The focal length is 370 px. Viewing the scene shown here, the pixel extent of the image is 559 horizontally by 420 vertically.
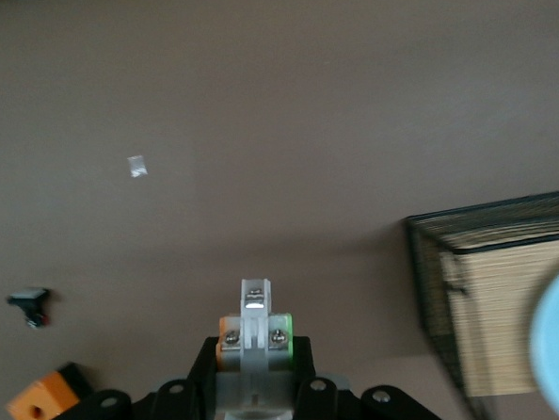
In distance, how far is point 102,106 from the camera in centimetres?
55.0

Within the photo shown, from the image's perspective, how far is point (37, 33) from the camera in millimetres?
562

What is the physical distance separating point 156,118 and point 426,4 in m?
0.391

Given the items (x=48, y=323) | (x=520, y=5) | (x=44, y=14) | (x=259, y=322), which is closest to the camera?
(x=259, y=322)

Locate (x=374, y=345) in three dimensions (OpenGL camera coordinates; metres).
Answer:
(0.131, -0.188, -0.499)

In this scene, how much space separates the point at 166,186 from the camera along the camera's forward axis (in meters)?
0.540

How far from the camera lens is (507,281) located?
1.026 ft

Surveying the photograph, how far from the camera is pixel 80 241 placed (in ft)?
1.884

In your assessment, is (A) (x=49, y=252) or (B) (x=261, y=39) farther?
(A) (x=49, y=252)

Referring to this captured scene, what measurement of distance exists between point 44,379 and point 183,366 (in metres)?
0.206

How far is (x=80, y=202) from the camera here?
0.569m

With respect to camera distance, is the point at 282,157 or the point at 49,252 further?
the point at 49,252

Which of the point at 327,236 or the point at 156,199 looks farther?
the point at 156,199

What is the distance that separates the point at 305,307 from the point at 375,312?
0.096m

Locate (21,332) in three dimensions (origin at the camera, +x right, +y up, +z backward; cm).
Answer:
(-43.8, -20.9, -60.9)

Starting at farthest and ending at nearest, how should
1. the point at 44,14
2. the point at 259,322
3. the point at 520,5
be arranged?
the point at 44,14 > the point at 520,5 > the point at 259,322

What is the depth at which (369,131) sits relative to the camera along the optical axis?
481 millimetres

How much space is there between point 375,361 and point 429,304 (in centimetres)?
12.1

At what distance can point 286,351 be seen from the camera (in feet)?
0.457

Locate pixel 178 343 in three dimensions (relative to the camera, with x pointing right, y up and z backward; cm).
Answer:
(-15.6, -20.5, -55.5)

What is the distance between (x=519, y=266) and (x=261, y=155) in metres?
0.330

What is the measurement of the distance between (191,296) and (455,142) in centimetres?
42.3

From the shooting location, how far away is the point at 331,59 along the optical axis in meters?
0.483
